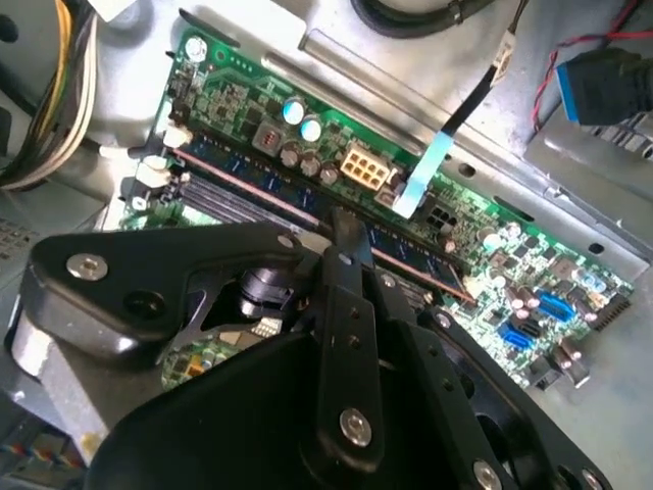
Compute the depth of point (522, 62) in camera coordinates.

6.6 in

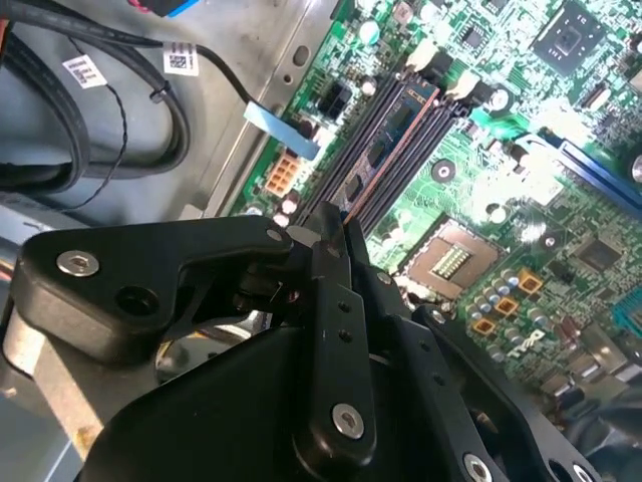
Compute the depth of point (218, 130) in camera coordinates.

7.8 in

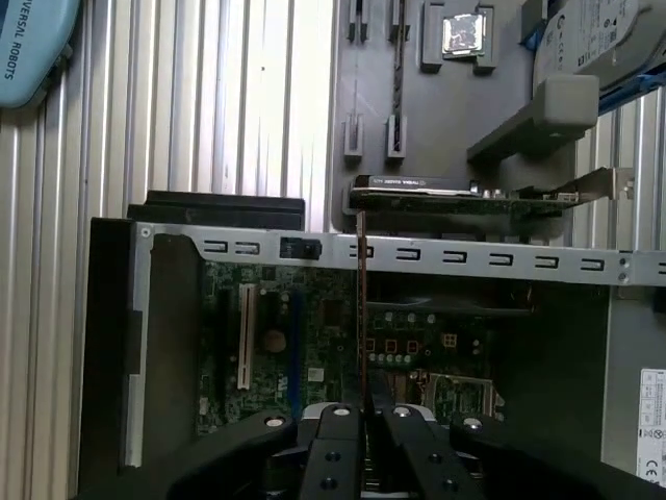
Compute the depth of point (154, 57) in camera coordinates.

14.3 in

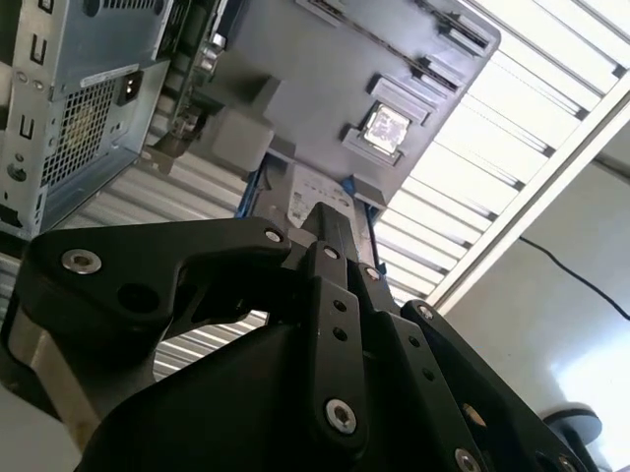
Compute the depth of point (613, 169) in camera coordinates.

21.3 in

